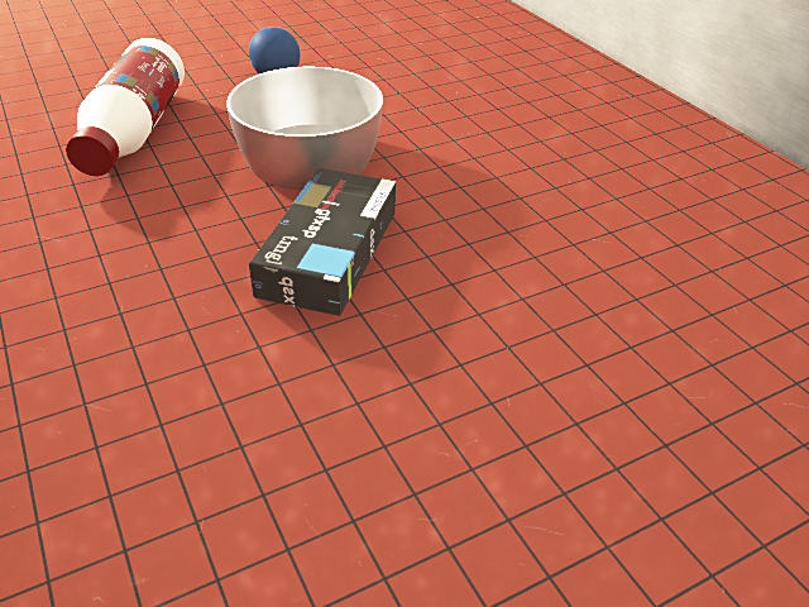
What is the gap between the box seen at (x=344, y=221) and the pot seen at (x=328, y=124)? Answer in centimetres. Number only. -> 0.7
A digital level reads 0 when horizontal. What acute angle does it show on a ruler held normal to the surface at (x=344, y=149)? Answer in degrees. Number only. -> 8
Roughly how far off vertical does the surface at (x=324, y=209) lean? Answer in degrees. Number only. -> 90
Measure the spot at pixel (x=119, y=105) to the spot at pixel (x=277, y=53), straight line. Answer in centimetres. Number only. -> 15.1
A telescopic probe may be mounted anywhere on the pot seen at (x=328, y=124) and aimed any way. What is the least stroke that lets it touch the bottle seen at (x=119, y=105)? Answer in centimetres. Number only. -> 6.1
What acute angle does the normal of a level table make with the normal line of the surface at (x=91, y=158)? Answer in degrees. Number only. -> 90
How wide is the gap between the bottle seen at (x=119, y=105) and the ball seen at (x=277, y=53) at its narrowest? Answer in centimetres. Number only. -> 5.5
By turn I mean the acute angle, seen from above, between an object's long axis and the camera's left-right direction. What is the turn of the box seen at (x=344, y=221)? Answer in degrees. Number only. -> 74
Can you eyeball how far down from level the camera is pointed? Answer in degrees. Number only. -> 41
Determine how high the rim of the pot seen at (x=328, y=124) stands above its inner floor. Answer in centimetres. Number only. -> 4.1
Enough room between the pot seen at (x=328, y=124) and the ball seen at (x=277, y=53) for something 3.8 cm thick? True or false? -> true
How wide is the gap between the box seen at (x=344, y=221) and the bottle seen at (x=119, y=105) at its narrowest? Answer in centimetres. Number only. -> 13.4
